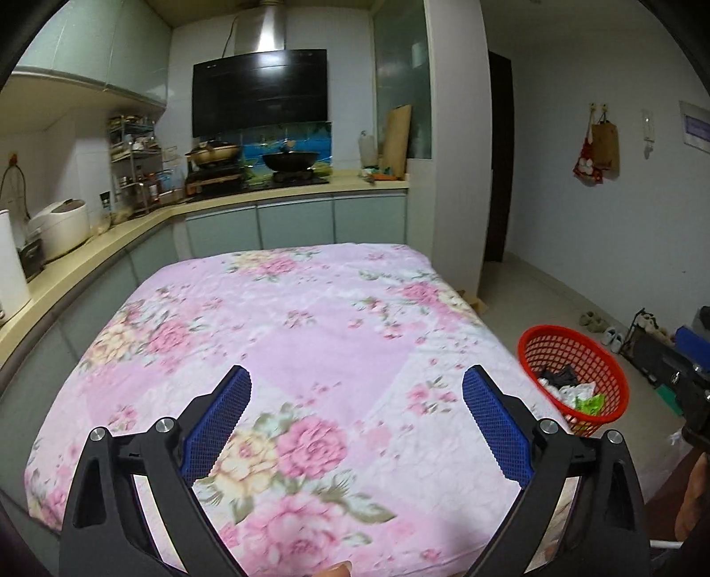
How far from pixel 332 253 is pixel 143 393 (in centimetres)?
47.1

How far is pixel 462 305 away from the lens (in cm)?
41.8

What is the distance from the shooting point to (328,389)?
27.4 centimetres

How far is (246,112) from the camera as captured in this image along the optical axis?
50.12 inches

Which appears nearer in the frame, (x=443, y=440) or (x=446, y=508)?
(x=446, y=508)

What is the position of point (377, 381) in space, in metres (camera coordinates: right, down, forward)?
(0.025, 0.093, 0.284)

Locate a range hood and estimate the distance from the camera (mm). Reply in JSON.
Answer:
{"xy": [260, 91], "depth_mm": 1225}

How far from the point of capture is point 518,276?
6.812ft

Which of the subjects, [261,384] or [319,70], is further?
[319,70]

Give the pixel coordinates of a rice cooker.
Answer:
(61, 227)

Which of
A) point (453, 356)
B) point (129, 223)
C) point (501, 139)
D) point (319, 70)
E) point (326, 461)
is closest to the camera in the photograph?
point (326, 461)

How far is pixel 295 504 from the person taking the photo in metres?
0.160

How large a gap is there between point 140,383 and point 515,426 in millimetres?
384

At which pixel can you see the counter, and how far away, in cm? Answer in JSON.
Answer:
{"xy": [212, 206], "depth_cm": 110.9}

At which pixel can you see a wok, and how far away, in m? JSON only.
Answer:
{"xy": [290, 160], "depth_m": 1.252}

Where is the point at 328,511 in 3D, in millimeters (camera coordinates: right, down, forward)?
(-20, 162, 157)

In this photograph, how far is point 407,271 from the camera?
1.748 feet

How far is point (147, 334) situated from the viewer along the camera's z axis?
0.345 meters

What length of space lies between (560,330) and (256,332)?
0.483 metres

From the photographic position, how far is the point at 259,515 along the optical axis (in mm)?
146

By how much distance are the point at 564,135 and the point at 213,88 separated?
2.469 metres
